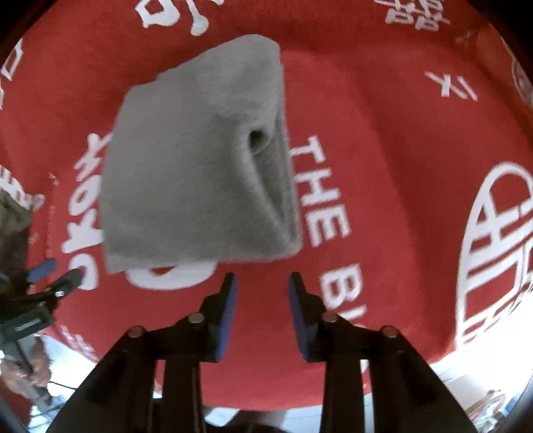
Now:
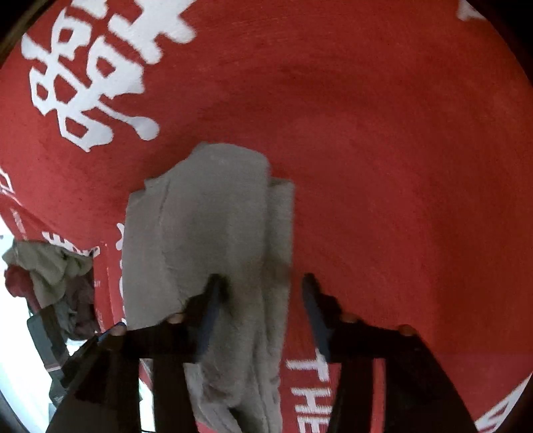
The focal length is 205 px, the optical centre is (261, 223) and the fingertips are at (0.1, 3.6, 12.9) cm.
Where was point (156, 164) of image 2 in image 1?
[182, 56]
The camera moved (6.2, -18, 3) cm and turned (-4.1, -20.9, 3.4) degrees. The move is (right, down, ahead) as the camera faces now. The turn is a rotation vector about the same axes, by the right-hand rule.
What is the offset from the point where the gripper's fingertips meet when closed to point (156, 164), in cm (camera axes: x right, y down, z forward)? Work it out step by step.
Same point in image 1: (182, 56)
Lens distortion: too large to triangulate
Estimated depth ≈ 18.1 cm
Right of the camera ≈ -10.6 cm
Down from the camera ≈ -6.0 cm
Offset = (right, down, depth) - fingertips = (-10.6, -6.0, 18.1) - (0.1, 3.6, 12.9) = (-10.7, -9.6, 5.2) cm
If I closed now, would that point be between the fingertips? no
